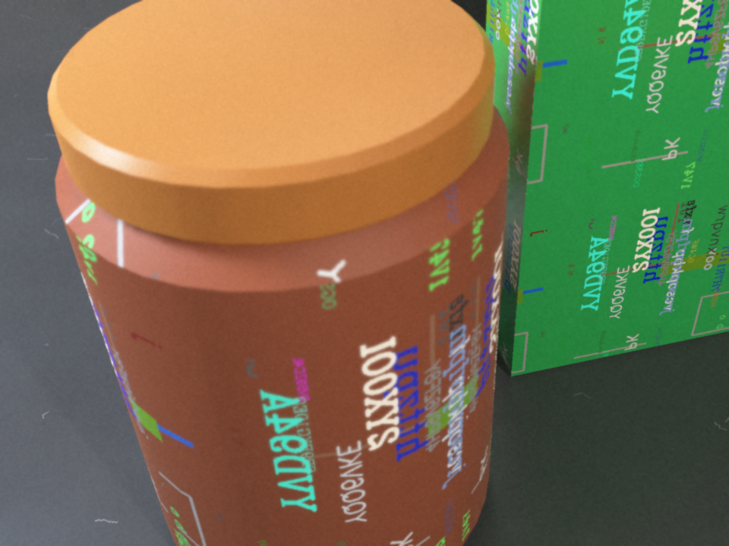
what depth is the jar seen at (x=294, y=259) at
roughly 14.4 cm

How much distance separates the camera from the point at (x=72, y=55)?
roughly 16.7 cm

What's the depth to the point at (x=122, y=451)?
roughly 25.8 cm

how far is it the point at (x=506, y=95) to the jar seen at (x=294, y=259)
roughly 10.6 cm

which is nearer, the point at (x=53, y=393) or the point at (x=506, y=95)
the point at (x=506, y=95)

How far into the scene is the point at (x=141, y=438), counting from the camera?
roughly 19.7 cm

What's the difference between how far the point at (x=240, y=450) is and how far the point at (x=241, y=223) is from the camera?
roughly 3.3 cm

